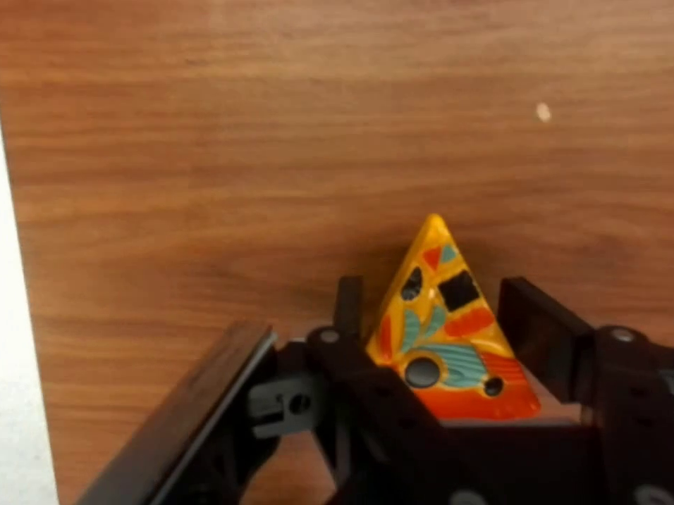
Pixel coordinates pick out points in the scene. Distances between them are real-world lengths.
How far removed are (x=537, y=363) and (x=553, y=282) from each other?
0.167ft

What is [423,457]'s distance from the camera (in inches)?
3.01

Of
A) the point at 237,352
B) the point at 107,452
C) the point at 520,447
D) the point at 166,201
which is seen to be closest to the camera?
the point at 520,447

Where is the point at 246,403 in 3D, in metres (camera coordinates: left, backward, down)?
(0.018, -0.106, 0.031)

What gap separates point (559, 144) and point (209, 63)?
12.4 centimetres

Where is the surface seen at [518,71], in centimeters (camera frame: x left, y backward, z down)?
(-6.0, -17.1, -6.0)

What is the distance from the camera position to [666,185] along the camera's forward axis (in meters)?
0.175

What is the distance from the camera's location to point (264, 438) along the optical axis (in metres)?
0.117

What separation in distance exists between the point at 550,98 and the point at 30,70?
182mm

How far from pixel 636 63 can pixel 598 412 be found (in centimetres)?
13.0

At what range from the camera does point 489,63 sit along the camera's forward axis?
0.172m

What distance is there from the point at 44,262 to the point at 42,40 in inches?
3.20

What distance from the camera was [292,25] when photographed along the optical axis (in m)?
0.175

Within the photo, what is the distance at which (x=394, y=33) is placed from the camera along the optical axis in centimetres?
17.2

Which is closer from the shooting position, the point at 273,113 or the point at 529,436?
the point at 529,436

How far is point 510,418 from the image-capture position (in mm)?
143

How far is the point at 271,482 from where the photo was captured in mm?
212

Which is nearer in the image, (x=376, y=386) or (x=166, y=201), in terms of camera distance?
(x=376, y=386)

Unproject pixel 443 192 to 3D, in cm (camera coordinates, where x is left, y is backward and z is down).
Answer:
(-3.8, -18.2, -2.1)

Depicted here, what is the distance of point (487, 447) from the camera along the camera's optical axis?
8.9cm

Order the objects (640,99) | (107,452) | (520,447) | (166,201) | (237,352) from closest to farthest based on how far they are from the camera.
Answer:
(520,447) → (237,352) → (640,99) → (166,201) → (107,452)

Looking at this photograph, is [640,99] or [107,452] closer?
[640,99]

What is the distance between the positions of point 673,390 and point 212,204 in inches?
5.95
